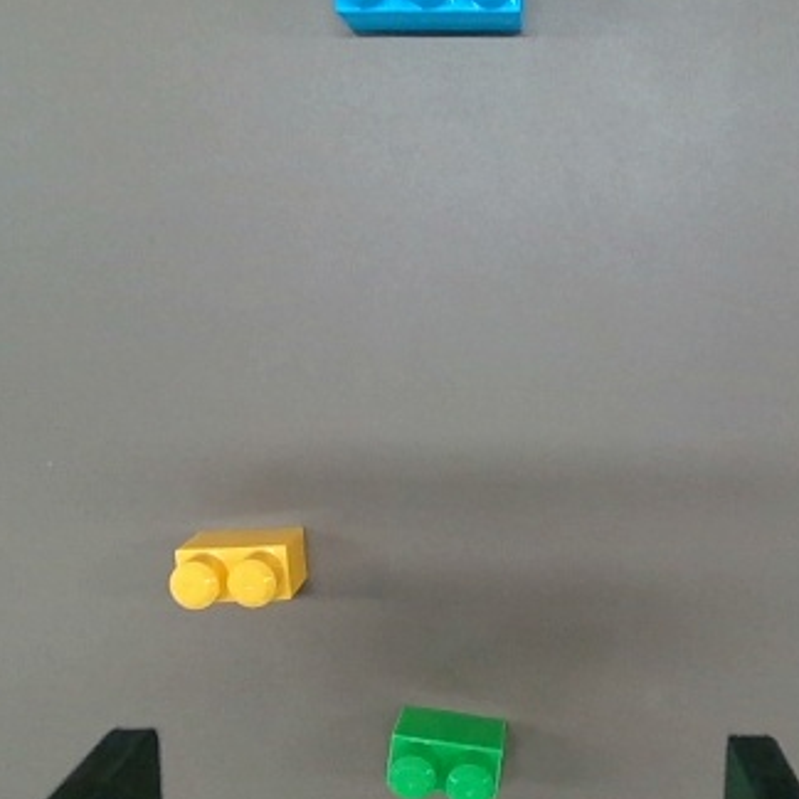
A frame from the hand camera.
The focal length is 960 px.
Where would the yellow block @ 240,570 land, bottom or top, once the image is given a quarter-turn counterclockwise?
bottom
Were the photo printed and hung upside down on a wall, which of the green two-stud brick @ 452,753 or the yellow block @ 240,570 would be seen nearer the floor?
the yellow block
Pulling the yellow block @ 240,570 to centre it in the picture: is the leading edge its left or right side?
right
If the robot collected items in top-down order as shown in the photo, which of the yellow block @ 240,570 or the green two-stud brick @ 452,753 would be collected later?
the green two-stud brick
